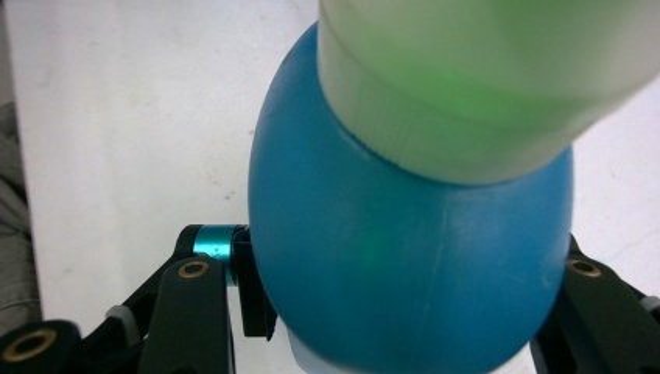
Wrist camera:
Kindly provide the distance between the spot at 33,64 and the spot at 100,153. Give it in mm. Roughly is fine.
109 millimeters.

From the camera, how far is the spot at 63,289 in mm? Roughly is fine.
203 millimeters.

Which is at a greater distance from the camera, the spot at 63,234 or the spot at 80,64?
The spot at 80,64.

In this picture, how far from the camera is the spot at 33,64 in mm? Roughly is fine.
270 millimeters.

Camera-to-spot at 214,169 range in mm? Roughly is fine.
237 millimeters.

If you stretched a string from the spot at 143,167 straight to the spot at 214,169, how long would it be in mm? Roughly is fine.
49 millimeters.

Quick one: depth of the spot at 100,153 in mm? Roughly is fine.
240 millimeters.

